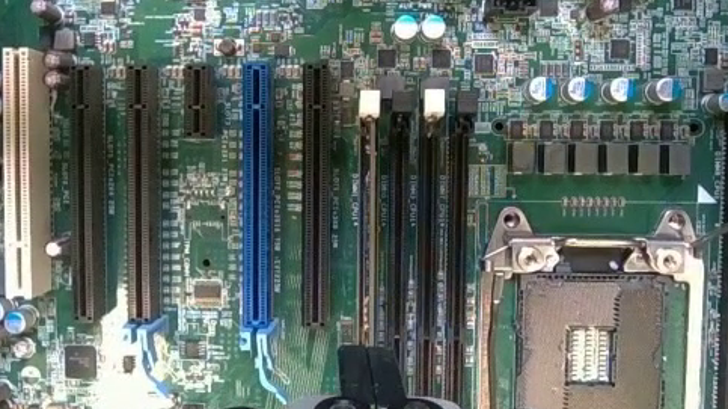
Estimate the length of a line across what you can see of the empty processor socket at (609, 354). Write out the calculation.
Physical size ≈ 4.9 cm
Endpoints: (519, 352), (662, 356)
Apparent size = √((662 − 519)² + (356 − 352)²) = 143 px
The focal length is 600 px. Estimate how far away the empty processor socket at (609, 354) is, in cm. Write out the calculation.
Depth = focal length × physical size / apparent size = 600 × 4.9 / 143 = 20.6 cm
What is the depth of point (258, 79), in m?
0.202
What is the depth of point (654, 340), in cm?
20.4
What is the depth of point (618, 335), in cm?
20.4
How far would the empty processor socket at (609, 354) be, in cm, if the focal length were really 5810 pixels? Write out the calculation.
Depth = focal length × physical size / apparent size = 5810 × 4.9 / 143 = 199.1 cm
